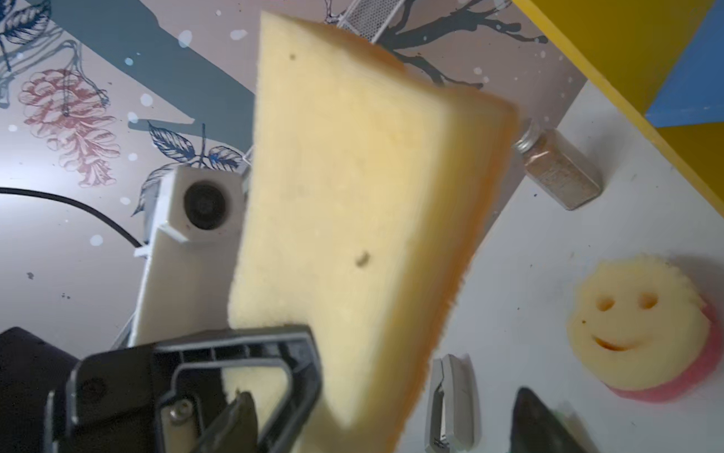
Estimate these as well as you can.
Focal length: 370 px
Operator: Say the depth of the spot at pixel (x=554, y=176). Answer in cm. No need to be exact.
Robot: around 43 centimeters
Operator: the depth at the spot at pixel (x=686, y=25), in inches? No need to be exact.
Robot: around 9 inches
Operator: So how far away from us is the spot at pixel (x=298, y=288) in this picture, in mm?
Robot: around 110 millimeters
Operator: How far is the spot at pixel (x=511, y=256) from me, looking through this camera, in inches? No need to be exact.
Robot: around 20 inches
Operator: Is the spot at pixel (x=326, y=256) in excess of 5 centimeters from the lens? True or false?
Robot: true
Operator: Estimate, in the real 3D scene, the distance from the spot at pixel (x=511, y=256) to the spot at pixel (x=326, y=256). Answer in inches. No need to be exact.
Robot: around 19 inches
